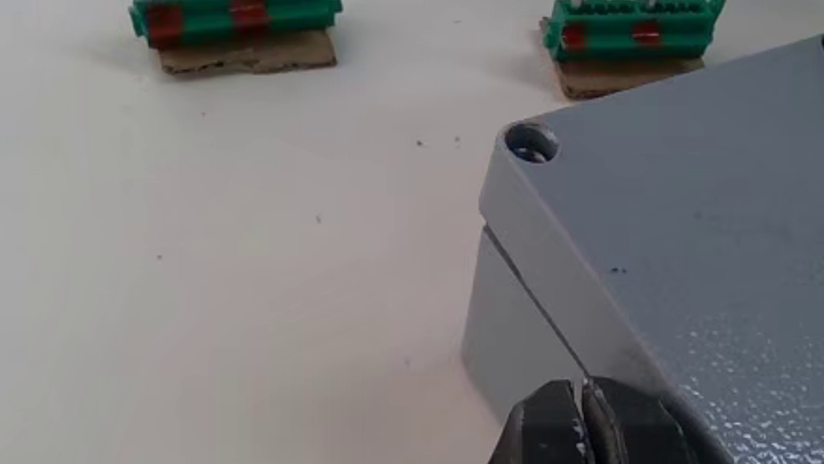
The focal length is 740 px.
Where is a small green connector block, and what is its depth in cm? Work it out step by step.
Location: (607, 27)
Edges: (544, 32), (713, 24)
Apparent size = √((713 − 544)² + (32 − 24)²) = 169 px
Actual size ≈ 4.7 cm
Distance from the camera = focal length × actual size ÷ apparent size = 740 × 4.7 ÷ 169 = 20.6 cm
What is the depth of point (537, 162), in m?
0.107
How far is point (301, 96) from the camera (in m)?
0.180
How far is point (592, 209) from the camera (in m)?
0.102
